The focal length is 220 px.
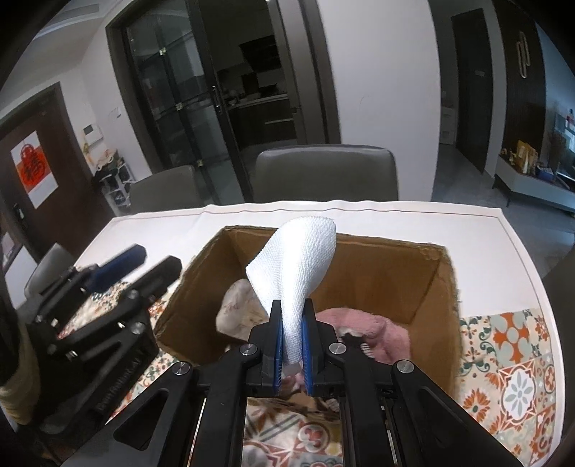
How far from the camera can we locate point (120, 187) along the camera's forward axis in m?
1.482

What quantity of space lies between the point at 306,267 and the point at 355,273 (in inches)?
4.47

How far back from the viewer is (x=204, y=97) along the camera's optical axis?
1163mm

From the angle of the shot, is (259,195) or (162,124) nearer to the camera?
(259,195)

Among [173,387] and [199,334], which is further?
[199,334]

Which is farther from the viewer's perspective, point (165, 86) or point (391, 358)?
point (165, 86)

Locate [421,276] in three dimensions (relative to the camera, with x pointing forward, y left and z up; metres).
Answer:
(0.184, -0.125, -0.028)

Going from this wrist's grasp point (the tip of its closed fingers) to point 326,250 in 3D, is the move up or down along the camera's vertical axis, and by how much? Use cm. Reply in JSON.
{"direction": "up", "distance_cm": 3.5}

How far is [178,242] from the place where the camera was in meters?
0.504

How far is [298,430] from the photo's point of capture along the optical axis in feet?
0.624

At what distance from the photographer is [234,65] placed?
248.9 centimetres

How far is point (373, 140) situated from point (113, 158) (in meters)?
2.080

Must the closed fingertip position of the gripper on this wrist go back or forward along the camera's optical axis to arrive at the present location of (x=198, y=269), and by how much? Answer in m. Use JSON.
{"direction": "forward", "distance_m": 0.077}

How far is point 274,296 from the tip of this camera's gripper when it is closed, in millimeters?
14

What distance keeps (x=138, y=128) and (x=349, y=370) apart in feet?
6.612

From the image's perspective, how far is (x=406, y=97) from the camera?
2.741ft

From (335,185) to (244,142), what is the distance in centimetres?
315.5

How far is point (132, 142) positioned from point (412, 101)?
202.6cm

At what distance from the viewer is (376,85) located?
84.1 centimetres

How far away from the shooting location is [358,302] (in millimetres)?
246

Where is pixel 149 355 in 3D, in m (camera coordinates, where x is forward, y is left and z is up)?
(0.073, 0.061, -0.046)

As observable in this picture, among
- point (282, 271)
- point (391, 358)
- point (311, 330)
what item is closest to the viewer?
point (311, 330)

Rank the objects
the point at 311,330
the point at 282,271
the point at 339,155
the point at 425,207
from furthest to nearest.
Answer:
1. the point at 339,155
2. the point at 425,207
3. the point at 282,271
4. the point at 311,330

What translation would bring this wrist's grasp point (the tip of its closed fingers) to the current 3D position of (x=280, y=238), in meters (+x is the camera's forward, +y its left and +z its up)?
(0.010, 0.008, 0.042)

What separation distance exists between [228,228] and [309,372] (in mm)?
192

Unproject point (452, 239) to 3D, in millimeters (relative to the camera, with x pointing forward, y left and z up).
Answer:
(346, -314, 16)

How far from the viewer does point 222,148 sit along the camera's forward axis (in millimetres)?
1451
